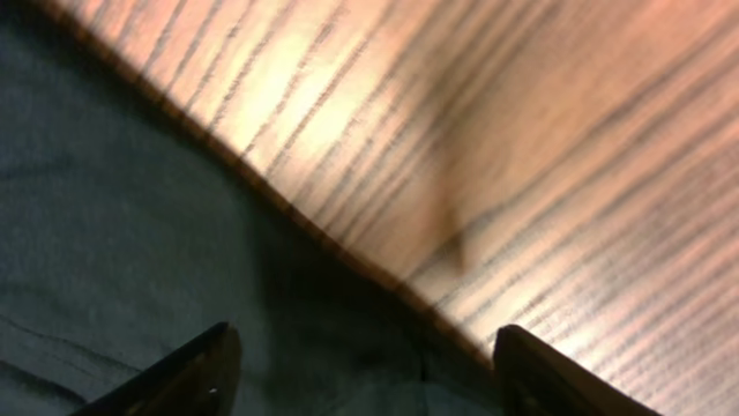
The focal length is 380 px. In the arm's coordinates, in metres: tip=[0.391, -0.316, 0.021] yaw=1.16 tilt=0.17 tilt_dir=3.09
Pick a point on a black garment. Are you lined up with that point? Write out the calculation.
Black garment: pixel (150, 252)
Where the gripper would land: (371, 290)
Gap right in the image ≈ -0.075 m
Gap up in the image ≈ 0.010 m
Image right, in the arm's axes = (cos(yaw), sin(yaw)) = (cos(1.16), sin(1.16)) = (0.399, 0.917)
Image up, in the arm's axes = (-sin(yaw), cos(yaw)) = (-0.917, 0.399)
Move = gap right * image right + gap up * image up = -0.075 * (0.399, 0.917) + 0.010 * (-0.917, 0.399) = (-0.039, -0.065) m
Target = tip + move = (0.391, -0.316) + (-0.039, -0.065) = (0.352, -0.381) m
Length of the move = sqrt((-0.039)^2 + (-0.065)^2) = 0.076 m
Lined up (within 0.02 m)? 0.076 >= 0.02, so no
